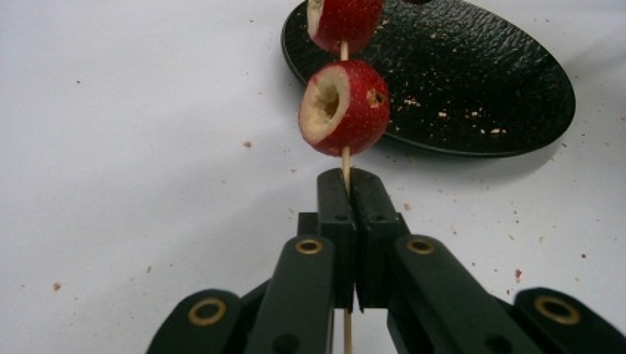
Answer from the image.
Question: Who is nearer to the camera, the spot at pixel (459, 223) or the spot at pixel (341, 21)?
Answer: The spot at pixel (341, 21)

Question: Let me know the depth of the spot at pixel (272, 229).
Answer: 15.6 cm

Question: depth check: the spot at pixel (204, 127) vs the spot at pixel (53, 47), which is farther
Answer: The spot at pixel (53, 47)

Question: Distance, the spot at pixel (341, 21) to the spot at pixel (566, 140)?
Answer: 21.2 cm

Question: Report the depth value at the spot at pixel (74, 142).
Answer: 17.6 cm

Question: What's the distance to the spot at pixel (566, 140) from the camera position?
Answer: 22.2 cm

